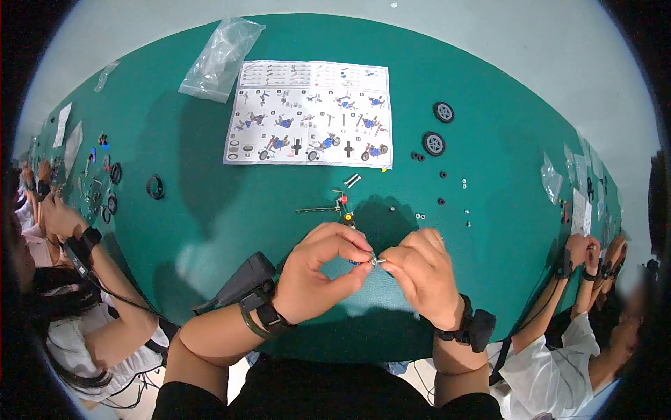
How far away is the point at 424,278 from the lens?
18.3cm

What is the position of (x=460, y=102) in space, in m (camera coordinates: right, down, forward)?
(0.213, -0.178, 0.298)

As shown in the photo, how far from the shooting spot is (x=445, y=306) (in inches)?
7.67

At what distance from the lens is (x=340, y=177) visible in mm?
278

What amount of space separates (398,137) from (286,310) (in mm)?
259

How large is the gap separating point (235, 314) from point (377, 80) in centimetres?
37.2

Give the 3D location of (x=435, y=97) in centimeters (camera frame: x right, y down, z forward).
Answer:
(16.1, -17.5, 29.4)

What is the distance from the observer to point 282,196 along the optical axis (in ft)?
0.891

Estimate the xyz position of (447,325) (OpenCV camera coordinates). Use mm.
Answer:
(134, 146, 207)

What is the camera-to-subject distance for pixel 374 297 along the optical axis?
11.06 inches

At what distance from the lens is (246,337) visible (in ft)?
0.634

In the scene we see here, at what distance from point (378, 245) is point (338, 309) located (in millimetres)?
108

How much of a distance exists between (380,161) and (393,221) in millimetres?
83

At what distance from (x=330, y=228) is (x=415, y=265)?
3.63 inches

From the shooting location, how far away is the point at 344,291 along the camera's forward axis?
0.195m

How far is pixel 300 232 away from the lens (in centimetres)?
27.3

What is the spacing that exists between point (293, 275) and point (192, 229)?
0.183 m

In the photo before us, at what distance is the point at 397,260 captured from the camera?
0.196 meters
